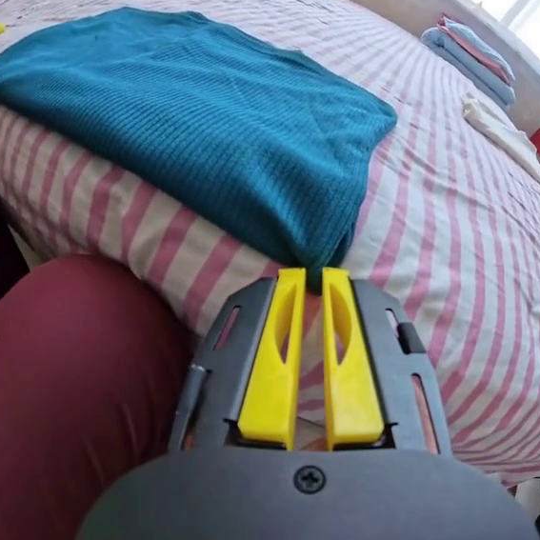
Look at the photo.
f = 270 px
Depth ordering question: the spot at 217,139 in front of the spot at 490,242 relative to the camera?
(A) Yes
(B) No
(A) Yes
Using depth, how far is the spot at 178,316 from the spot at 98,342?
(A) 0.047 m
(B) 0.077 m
(B) 0.077 m
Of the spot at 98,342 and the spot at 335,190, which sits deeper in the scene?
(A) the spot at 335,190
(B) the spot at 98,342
(A) the spot at 335,190
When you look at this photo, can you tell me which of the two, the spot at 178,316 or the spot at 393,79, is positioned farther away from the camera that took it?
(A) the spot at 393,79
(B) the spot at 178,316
(A) the spot at 393,79
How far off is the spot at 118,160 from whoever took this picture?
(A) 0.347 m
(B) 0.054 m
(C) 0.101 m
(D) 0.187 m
(D) 0.187 m
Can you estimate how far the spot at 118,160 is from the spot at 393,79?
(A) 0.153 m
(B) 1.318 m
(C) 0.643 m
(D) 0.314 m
(C) 0.643 m
